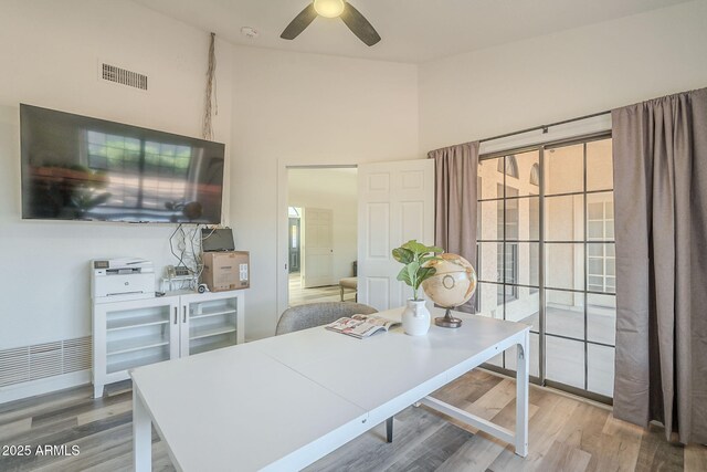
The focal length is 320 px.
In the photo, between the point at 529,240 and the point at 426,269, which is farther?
the point at 529,240

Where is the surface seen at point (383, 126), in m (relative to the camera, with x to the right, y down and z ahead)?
(0.34, -1.21, 3.60)

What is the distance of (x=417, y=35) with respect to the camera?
301cm

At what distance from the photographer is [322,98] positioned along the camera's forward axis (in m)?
3.62

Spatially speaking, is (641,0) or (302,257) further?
(302,257)

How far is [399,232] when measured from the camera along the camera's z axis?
334 cm

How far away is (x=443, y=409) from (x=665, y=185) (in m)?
2.02

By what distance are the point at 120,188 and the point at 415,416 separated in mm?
2846

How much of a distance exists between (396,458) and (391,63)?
362 cm

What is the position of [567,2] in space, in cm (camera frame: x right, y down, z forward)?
(154, -168, 233)

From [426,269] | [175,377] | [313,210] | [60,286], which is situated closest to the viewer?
[175,377]

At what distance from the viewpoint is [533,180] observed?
2902 millimetres

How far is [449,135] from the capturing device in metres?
3.31

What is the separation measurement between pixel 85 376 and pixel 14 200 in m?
1.48

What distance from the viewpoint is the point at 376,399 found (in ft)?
3.22

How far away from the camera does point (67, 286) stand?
103 inches

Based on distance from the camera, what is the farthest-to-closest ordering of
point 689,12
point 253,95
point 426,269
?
point 253,95 → point 689,12 → point 426,269

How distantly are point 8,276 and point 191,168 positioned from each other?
1.52 meters

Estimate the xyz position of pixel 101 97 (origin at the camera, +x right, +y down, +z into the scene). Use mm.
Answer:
(-2150, -1176, 2758)

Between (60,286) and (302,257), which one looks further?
(302,257)

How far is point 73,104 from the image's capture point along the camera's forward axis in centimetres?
263

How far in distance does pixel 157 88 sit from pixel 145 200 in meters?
1.14

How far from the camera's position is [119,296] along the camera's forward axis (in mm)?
2539
